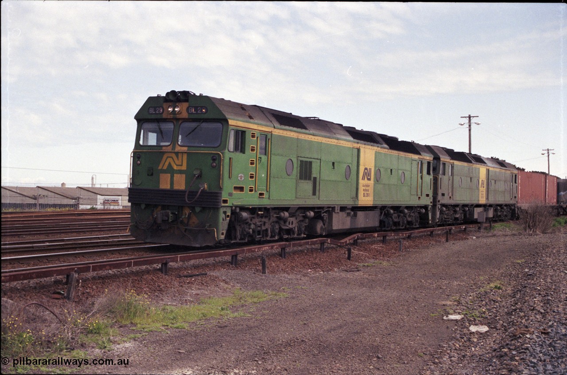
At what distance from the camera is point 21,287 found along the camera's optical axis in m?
8.93

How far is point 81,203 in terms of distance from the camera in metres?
53.8

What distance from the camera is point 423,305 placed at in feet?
34.4

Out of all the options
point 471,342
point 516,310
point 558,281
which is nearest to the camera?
point 471,342

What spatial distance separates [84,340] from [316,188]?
10.9m

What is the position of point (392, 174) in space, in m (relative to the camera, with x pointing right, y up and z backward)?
(4.88, 0.59, -22.39)

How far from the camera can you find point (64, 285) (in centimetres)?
924

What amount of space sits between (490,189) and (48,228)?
91.4 ft

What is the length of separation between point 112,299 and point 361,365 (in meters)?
4.23

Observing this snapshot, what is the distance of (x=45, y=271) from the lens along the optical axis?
852 cm

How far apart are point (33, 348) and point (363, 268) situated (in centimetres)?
1027

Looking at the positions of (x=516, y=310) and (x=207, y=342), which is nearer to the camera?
(x=207, y=342)

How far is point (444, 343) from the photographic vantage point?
7.98 m

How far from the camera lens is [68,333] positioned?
275 inches

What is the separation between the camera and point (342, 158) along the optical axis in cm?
1848

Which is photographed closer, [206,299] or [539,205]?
[206,299]

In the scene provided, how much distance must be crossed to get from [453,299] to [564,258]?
810 centimetres

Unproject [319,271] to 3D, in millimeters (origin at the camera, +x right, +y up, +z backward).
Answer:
(1013, -2342, -14008)

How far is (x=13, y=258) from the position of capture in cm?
1106

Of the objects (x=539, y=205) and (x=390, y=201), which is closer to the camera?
(x=390, y=201)

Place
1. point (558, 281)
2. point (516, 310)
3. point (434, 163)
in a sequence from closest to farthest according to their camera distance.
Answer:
1. point (516, 310)
2. point (558, 281)
3. point (434, 163)

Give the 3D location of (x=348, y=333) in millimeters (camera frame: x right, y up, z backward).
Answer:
(1075, -2410, -8219)

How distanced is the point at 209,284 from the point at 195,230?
93.4 inches
